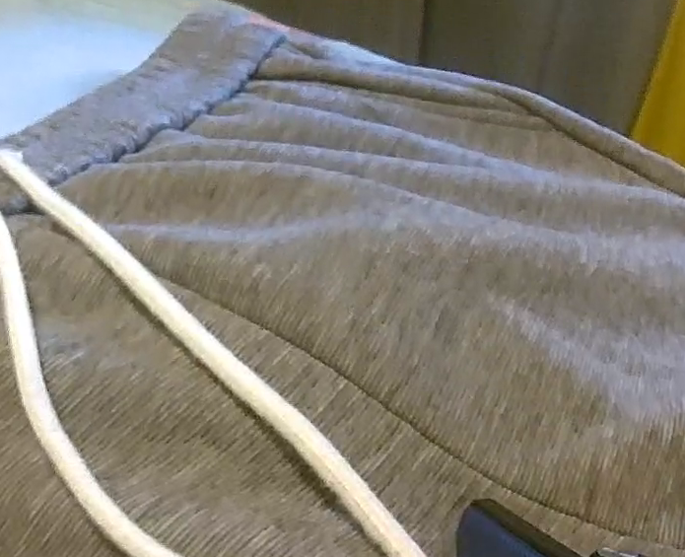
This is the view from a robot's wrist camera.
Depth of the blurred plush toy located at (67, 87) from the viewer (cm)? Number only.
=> not in frame
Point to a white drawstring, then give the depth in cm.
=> (39, 392), 13.9 cm
